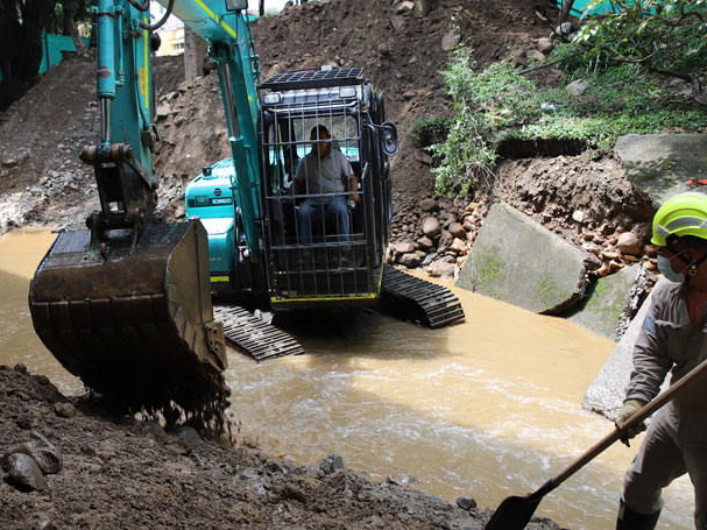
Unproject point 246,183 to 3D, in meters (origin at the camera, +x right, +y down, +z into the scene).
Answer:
(-1.03, -0.78, 7.39)

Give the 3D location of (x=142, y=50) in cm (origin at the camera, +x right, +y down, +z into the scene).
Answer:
(-127, -129, 458)

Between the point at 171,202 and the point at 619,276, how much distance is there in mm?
7642

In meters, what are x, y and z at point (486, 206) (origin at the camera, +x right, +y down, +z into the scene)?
(1.81, -0.80, 11.00)

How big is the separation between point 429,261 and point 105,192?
771 centimetres

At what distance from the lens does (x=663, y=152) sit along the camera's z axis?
9.20 m

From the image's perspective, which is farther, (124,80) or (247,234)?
(247,234)

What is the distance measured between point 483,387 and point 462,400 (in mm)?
389

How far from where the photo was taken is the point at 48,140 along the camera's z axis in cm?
1831

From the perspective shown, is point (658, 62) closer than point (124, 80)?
No

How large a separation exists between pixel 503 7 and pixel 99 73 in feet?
45.6

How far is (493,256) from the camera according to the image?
9978 mm

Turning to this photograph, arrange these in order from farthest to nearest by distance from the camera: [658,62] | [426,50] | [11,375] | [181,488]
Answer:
[426,50]
[658,62]
[11,375]
[181,488]

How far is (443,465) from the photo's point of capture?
5.22 m

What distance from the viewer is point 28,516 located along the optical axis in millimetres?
2661

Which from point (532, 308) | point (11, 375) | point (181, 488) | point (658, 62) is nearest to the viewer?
point (181, 488)

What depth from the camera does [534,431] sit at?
585cm

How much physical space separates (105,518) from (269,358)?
182 inches

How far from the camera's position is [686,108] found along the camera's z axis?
1018cm

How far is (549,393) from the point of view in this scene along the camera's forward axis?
669cm

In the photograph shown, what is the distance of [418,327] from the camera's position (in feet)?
28.2

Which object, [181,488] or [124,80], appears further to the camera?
[124,80]

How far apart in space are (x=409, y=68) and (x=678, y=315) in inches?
486
